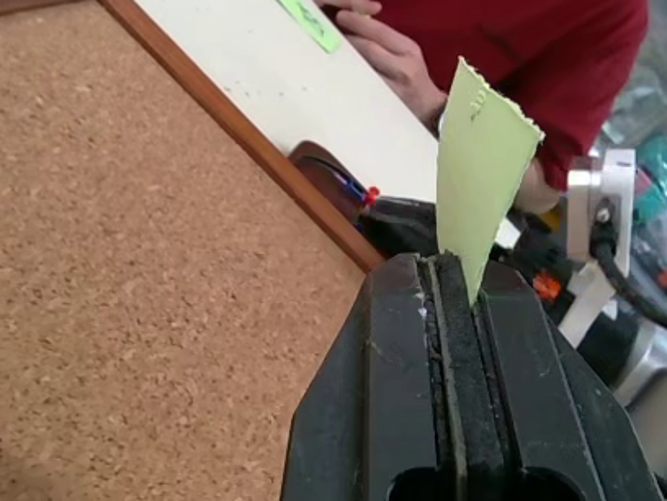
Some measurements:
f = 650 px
(1) Let me check the distance from the note seen at <483, 182> to the spot at pixel <579, 17>. (in m)
Solution: 0.698 m
(2) Let me check the distance from the spot at pixel <505, 117> to the spot at pixel <30, 444>. (in m)
Solution: 0.126 m
(3) Let me check the distance from the spot at pixel <85, 161> to the spot at pixel <587, 277>. (in m)
Solution: 0.215 m
(4) Let me check the distance from the spot at pixel <84, 426> to the spot at pixel <589, 0>. (in m)
Solution: 0.697 m
